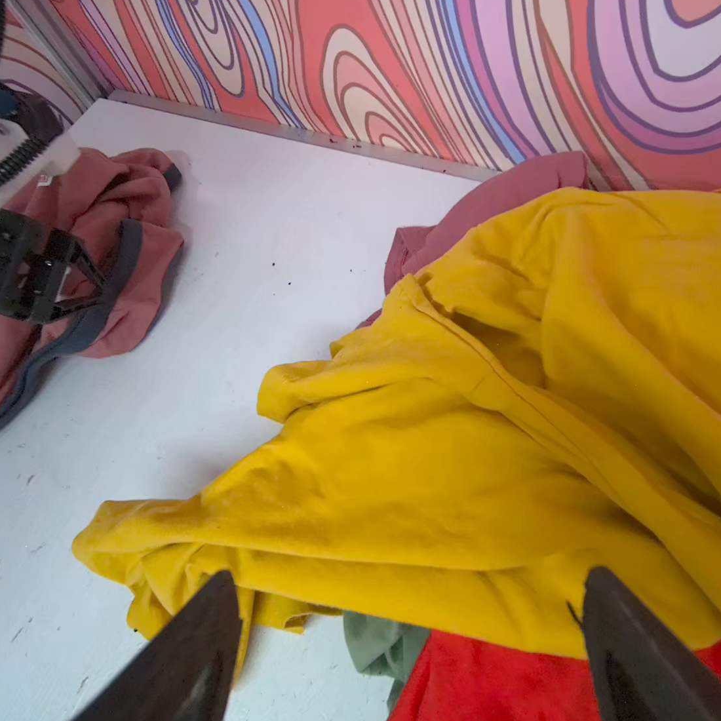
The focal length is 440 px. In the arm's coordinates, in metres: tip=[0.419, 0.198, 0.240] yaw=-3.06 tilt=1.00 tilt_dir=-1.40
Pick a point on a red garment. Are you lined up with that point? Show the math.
Red garment: at (478, 688)
Spot straight below the gripper: (437, 602)
Gap right in the picture ≈ 0.015 m
Gap up in the picture ≈ -0.031 m
Picture right, in the arm's axes = (cos(yaw), sin(yaw)) = (cos(-3.06), sin(-3.06)) = (-0.997, -0.082)
Picture up, in the arm's axes = (-sin(yaw), cos(yaw)) = (0.082, -0.997)
Move = gap right · picture right + gap up · picture up = 0.015 · (-0.997, -0.082) + (-0.031) · (0.082, -0.997) = (-0.017, 0.030) m
Goal = tip + move = (0.419, 0.198) + (-0.017, 0.030) = (0.402, 0.228) m
Distance to move = √((-0.017)² + 0.030²) = 0.034 m
Lined up (within 0.02 m)? 0.034 ≥ 0.02, so no
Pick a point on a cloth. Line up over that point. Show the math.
Cloth: at (632, 390)
Spot straight below the gripper: (437, 602)
Gap right in the picture ≈ 0.091 m
Gap up in the picture ≈ 0.075 m
Picture right, in the arm's axes = (cos(yaw), sin(yaw)) = (cos(-3.06), sin(-3.06)) = (-0.997, -0.082)
Picture up, in the arm's axes = (-sin(yaw), cos(yaw)) = (0.082, -0.997)
Move = gap right · picture right + gap up · picture up = 0.091 · (-0.997, -0.082) + 0.075 · (0.082, -0.997) = (-0.085, -0.082) m
Goal = tip + move = (0.419, 0.198) + (-0.085, -0.082) = (0.334, 0.116) m
Distance to move = √((-0.085)² + (-0.082)²) = 0.118 m
Lined up before moving (within 0.02 m)? 0.118 ≥ 0.02, so no
